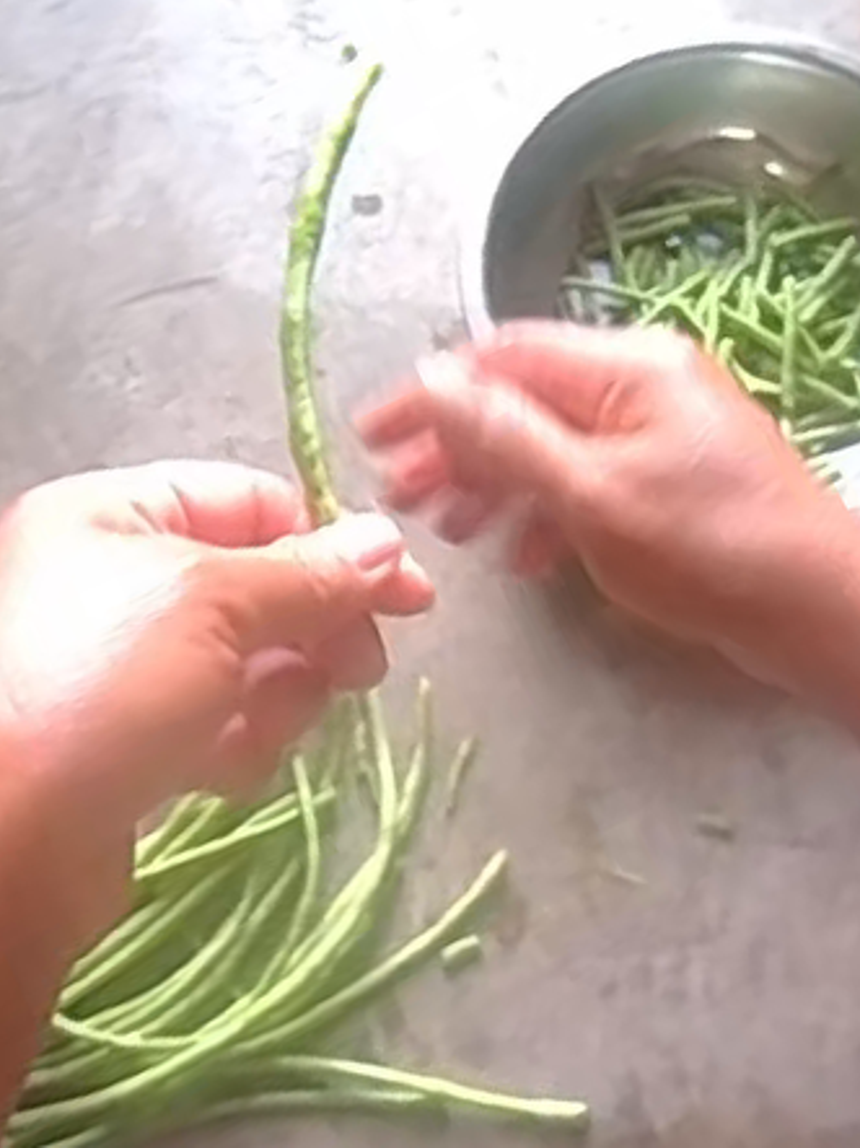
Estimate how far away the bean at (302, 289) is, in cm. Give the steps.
Edges: (362, 71), (319, 525)
Actual size ~ 10.3 cm
Size in pixels = sqrt((362 - 319)**2 + (525 - 71)**2) = 456 px
Focal length ~ 1530 px
Depth = focal length * actual size / size in pixels = 1530 * 10.3 / 456 = 34.6 cm
